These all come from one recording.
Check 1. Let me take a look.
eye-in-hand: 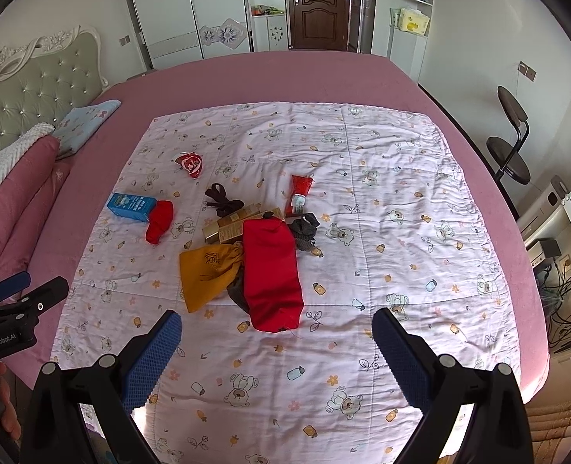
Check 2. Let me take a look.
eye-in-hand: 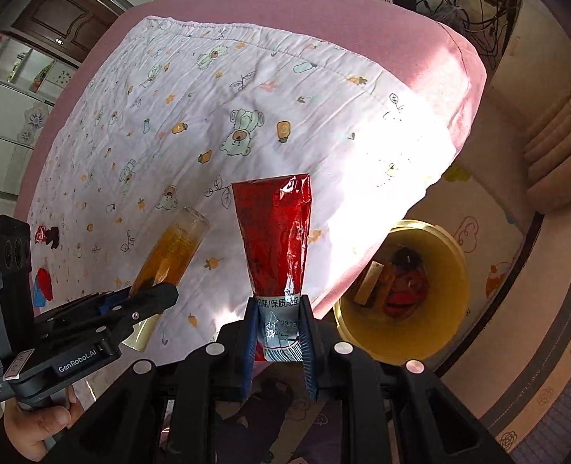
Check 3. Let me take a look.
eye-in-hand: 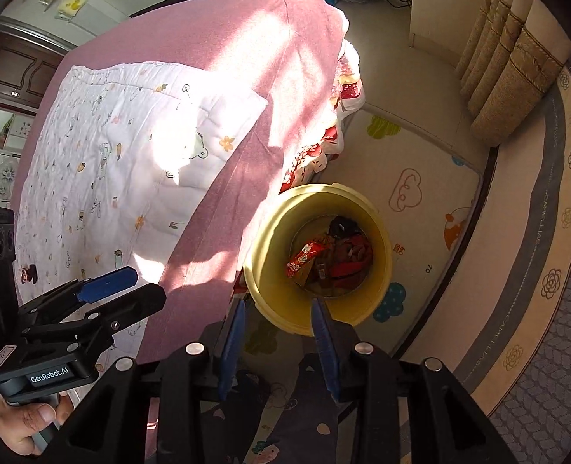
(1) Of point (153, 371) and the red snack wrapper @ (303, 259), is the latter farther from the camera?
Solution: yes
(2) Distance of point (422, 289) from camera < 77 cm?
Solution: yes
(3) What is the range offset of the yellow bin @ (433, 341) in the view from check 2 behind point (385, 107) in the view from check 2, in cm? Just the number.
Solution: 19.2
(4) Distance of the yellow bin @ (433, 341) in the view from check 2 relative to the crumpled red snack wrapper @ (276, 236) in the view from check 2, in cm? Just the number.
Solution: 46.7
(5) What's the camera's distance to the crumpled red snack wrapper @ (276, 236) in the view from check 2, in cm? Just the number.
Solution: 11.2
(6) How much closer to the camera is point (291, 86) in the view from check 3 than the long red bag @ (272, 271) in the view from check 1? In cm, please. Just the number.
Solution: 11.2
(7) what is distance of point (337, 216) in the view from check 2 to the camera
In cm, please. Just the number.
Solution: 20.2
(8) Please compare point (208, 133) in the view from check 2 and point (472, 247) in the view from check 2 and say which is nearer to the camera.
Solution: point (208, 133) in the view from check 2
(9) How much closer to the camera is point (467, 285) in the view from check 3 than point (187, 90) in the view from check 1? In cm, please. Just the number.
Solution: 51.2
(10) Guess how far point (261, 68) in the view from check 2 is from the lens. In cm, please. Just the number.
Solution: 23.9
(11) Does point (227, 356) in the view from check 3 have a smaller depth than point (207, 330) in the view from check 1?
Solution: yes
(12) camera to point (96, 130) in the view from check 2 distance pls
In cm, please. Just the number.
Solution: 39.9
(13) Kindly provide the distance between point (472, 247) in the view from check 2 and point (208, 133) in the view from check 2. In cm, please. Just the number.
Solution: 77.2
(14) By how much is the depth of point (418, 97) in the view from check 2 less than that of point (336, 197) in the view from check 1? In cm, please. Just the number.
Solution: 32.2
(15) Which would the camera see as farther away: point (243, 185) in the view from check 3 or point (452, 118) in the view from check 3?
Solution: point (452, 118) in the view from check 3
